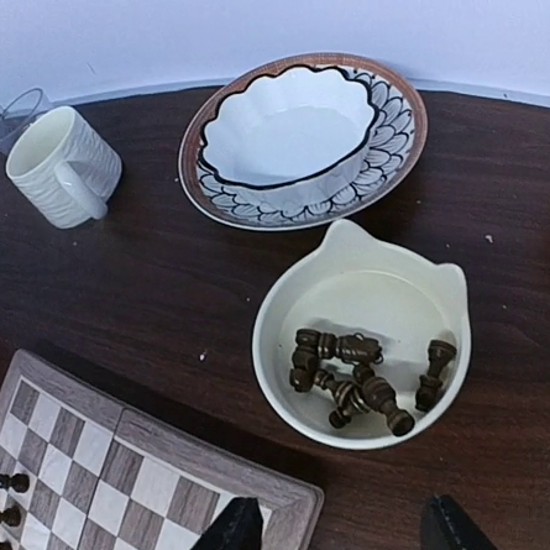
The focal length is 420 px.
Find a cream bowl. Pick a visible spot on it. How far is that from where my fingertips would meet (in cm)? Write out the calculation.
Where the fingertips would meet: at (341, 517), depth ≈ 9.2 cm
Cream bowl: at (360, 283), depth ≈ 28.0 cm
Forward = object depth - fingertip depth = 28.0 - 9.2 = 18.8 cm
Right of the fingertips ≈ 1.5 cm
Down from the fingertips ≈ -6.1 cm
Distance = √(forward² + right² + down²) = √(18.8² + 1.5² + (-6.1)²) = 19.8 cm
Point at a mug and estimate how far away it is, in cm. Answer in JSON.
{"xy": [61, 163], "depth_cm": 30.4}
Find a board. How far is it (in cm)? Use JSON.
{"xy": [126, 491], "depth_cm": 23.1}
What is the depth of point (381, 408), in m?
0.220
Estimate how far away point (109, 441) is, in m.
0.246
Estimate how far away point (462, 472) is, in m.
0.232
